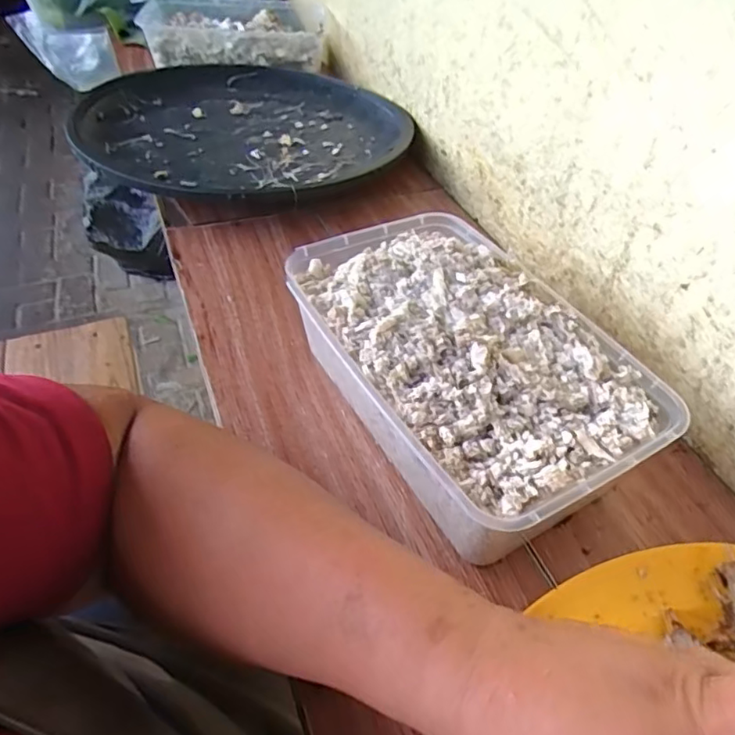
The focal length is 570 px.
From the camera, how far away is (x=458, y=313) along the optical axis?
36.0 cm

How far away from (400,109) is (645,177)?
396mm

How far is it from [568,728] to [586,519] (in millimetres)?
193

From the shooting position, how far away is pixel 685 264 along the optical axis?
37.4cm

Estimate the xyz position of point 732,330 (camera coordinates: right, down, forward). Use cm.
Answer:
(23.5, -2.4, 35.2)

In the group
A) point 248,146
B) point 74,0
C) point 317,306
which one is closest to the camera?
point 317,306

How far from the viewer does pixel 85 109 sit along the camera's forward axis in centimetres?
68.5

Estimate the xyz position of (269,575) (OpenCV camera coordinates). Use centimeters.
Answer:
(-4.2, 9.0, 24.8)

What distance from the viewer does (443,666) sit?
0.704ft

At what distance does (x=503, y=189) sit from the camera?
55.7cm

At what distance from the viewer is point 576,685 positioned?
0.638 ft

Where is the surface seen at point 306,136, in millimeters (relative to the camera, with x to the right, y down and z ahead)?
(-73, -278, 695)

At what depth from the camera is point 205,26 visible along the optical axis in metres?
0.835

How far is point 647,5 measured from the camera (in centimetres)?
35.6

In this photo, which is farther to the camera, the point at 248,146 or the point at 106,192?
the point at 106,192

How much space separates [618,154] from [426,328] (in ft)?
0.681

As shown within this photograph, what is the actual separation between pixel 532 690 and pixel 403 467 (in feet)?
0.591

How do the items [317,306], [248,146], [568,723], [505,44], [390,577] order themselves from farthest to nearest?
1. [248,146]
2. [505,44]
3. [317,306]
4. [390,577]
5. [568,723]

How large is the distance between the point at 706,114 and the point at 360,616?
344mm

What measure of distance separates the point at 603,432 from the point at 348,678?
0.183 metres

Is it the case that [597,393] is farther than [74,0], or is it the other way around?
[74,0]

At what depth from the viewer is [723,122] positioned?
0.323 metres
